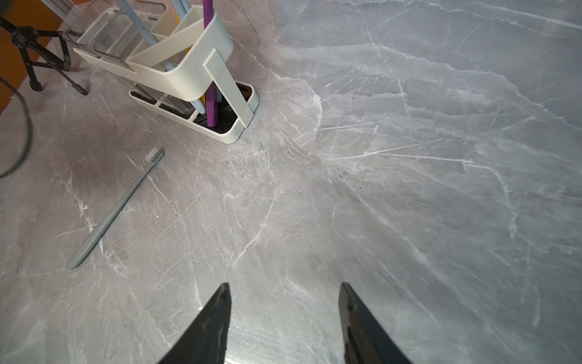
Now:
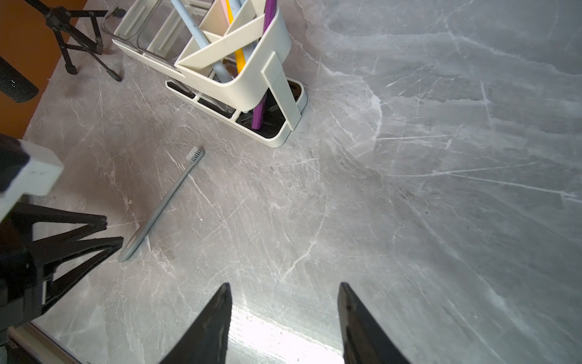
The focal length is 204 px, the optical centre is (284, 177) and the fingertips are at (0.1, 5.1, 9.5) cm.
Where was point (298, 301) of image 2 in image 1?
[248, 284]
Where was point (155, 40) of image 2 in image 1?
[113, 46]
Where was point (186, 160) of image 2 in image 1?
[146, 161]
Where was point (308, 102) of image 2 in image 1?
[260, 103]
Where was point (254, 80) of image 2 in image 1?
[195, 70]
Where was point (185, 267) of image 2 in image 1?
[138, 265]
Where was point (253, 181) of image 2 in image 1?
[209, 175]
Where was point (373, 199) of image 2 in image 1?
[316, 181]
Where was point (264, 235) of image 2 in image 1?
[218, 224]
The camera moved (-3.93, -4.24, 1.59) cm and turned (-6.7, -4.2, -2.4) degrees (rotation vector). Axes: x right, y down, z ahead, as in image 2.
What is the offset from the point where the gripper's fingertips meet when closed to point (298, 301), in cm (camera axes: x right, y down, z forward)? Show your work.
Same point in image 1: (248, 284)
Lens distortion: small
Without the rotation = (248, 284) rotated by (6.7, 4.2, 2.4) degrees = (261, 253)
Shift in y = 253 - 301 = -48 px
Pixels from centre = 253 - 177 = 76 px
Depth = (focal length * move down - pixels from centre * move ahead) / shift = (204 * (-4.24) - 76 * 1.59) / (-48) = (-864.96 - 120.84) / (-48) = -985.8 / (-48) = 20.5 cm
Right of the camera ≈ 1.4 cm
Down from the camera ≈ 11.6 cm
From the fingertips = (right, down, depth) - fingertips = (1.4, 11.6, 20.5) - (0.1, 5.1, 9.5) = (1.3, 6.5, 11.0) cm
Between the fingers? no
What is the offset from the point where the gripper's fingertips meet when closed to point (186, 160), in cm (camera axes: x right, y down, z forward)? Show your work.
Same point in image 1: (146, 161)
Lens distortion: small
Without the rotation = (146, 161) rotated by (6.7, 4.2, 2.4) degrees = (166, 133)
Shift in y = 133 - 160 = -27 px
Pixels from centre = 133 - 177 = -44 px
Depth = (focal length * move down - pixels from centre * move ahead) / shift = (204 * (-4.24) - (-44) * 1.59) / (-27) = (-864.96 - (-69.96)) / (-27) = -795 / (-27) = 29.4 cm
Right of the camera ≈ -14.1 cm
Down from the camera ≈ -2.3 cm
From the fingertips = (right, down, depth) - fingertips = (-14.1, -2.3, 29.4) - (0.1, 5.1, 9.5) = (-14.2, -7.4, 19.9) cm
Between the fingers? no
